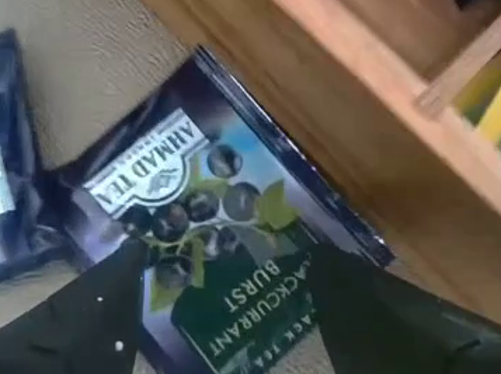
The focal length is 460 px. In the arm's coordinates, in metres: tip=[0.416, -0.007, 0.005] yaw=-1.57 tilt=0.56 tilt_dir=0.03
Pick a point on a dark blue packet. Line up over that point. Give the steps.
Dark blue packet: pixel (221, 259)
Where the gripper would land: (234, 261)
Error right in the image ≈ -0.003 m
Error up in the image ≈ 0.000 m
Image right, in the arm's axes = (cos(yaw), sin(yaw)) = (cos(-1.57), sin(-1.57)) = (0.001, -1.000)
Image up, in the arm's axes = (-sin(yaw), cos(yaw)) = (1.000, 0.001)
Move = error right · image right + error up · image up = -0.003 · (0.001, -1.000) + 0.000 · (1.000, 0.001) = (0.000, 0.003) m
Target = tip + move = (0.416, -0.007) + (0.000, 0.003) = (0.416, -0.004) m
Length of the move = √(0.000² + 0.003²) = 0.003 m
Lined up already (within 0.02 m)? 0.003 < 0.02, so yes
